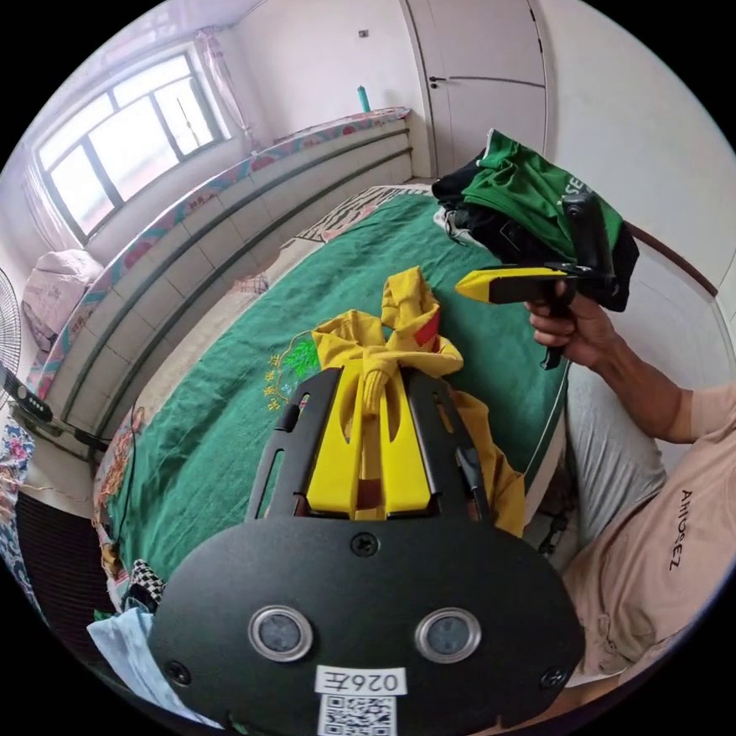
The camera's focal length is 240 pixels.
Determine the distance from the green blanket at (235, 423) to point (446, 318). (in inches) That's roughly 19.6 in.
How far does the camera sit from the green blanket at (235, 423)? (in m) Roughly 0.456 m from the viewpoint.
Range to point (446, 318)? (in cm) About 46.7 cm.
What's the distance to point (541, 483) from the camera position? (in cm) Depth: 28.7 cm.
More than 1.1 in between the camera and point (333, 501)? Yes
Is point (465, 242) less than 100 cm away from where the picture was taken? Yes
